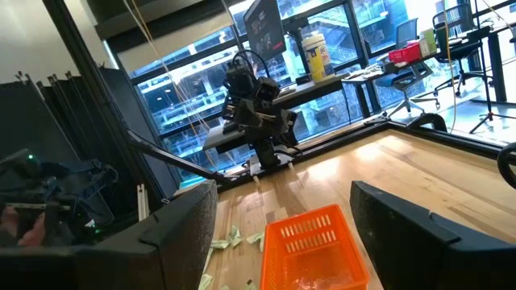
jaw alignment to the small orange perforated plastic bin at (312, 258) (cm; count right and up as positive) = +6.2, -22.2
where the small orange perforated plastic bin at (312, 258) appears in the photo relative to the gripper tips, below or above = below
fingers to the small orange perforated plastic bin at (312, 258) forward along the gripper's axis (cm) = 19.1
